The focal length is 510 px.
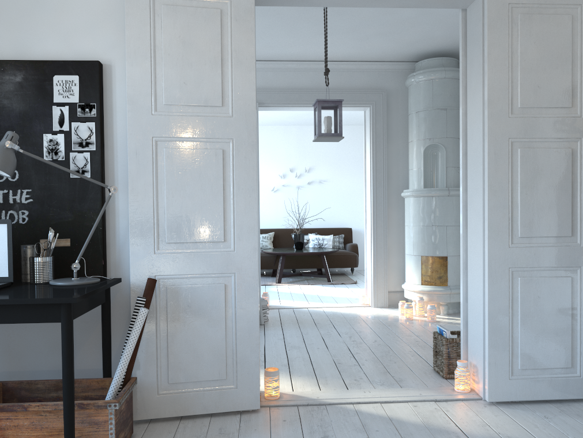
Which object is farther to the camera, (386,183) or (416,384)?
(386,183)

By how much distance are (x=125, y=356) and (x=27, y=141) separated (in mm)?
1266

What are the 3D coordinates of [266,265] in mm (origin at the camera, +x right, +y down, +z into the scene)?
(-431, 812, 8866)

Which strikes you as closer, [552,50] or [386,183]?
[552,50]

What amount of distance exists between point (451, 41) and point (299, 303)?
3371mm

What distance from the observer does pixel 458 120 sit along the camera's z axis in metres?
5.44

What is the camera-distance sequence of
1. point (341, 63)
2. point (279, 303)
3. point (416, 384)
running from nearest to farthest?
point (416, 384)
point (341, 63)
point (279, 303)

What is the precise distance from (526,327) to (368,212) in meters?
3.27

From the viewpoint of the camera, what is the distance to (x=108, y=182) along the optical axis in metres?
2.79

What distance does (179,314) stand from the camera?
268 centimetres

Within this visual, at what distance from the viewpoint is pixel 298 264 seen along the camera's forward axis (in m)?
8.89

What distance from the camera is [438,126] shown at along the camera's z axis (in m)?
5.41

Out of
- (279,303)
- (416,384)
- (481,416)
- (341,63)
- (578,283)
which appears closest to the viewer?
(481,416)

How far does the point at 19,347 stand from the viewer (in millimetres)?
2769

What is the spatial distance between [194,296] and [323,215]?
7321mm

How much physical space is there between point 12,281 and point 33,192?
0.54 metres

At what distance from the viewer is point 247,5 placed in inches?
108

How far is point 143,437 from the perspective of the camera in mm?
2476

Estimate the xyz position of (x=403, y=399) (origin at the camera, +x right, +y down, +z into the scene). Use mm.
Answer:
(648, 1037, 2927)

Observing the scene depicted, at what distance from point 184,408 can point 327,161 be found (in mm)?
7627

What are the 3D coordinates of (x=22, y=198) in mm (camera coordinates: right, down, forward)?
(-1424, -106, 2709)

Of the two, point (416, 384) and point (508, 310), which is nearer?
point (508, 310)

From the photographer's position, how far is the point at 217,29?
2.72 m
